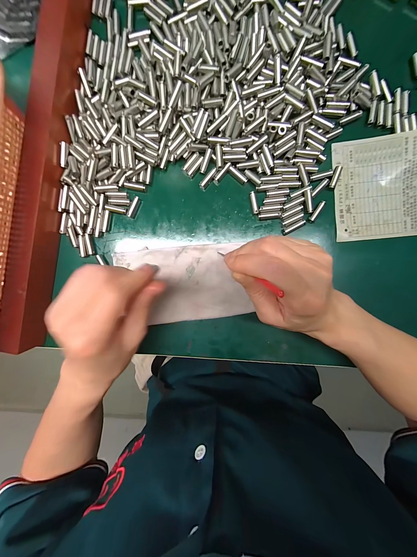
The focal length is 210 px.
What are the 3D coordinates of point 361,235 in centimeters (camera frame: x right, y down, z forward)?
(17.0, -4.8, 23.6)

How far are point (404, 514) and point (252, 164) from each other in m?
0.310

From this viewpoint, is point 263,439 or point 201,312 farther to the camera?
point 201,312

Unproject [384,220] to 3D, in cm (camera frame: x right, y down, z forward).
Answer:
(19.5, -6.4, 23.5)

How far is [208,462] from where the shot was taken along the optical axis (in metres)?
0.164

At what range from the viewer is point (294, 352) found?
24.6 centimetres

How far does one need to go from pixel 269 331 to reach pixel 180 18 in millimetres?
359

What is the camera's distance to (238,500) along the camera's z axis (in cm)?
14.4

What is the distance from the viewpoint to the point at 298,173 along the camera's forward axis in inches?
9.10

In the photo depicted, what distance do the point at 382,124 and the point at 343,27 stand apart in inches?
4.24

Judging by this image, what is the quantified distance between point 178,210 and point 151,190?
1.57 inches

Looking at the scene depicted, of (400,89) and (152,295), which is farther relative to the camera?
(400,89)

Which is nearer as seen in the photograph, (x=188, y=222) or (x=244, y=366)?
(x=188, y=222)

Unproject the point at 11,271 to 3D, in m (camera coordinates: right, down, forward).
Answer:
(-0.209, -0.008, 0.226)

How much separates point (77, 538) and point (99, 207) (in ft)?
0.934

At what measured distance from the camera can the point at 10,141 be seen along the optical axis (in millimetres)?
206

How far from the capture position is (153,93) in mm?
225

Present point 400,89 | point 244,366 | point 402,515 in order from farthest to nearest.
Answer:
point 244,366 > point 400,89 > point 402,515

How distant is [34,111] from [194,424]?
34.8cm

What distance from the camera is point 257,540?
125 millimetres

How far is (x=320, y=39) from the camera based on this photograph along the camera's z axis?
215 millimetres

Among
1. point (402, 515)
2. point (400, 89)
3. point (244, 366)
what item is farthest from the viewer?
point (244, 366)

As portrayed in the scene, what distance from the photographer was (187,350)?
0.838 ft
